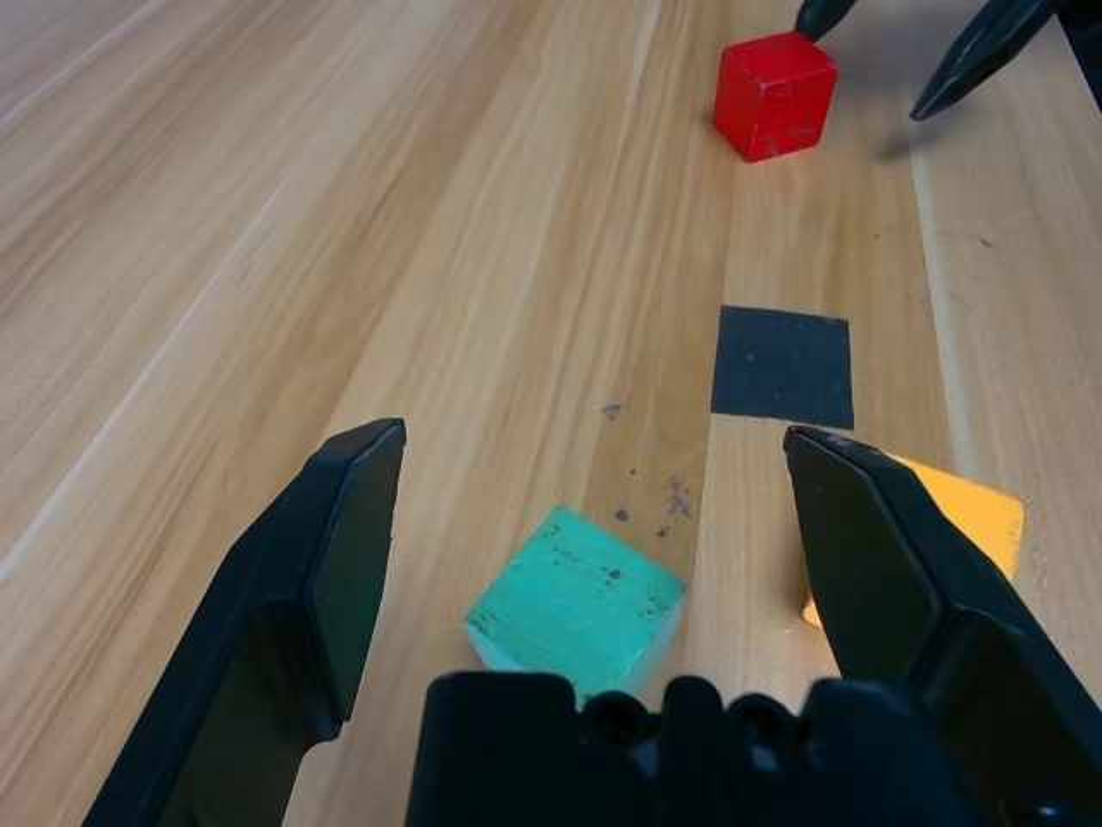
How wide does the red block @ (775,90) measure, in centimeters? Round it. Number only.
6
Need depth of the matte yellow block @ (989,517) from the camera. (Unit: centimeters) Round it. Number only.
17
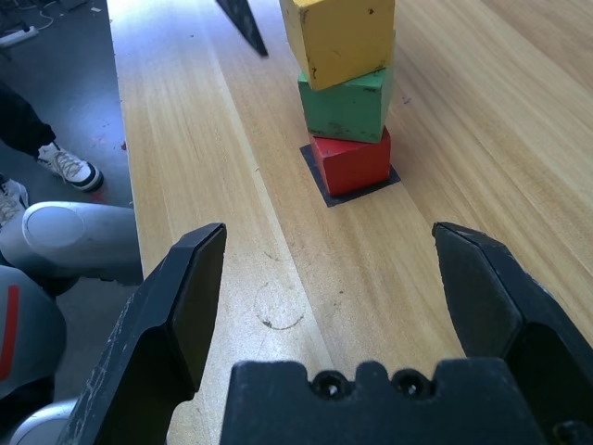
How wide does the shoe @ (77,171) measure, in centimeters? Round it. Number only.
10
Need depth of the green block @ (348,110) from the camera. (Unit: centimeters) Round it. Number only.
18
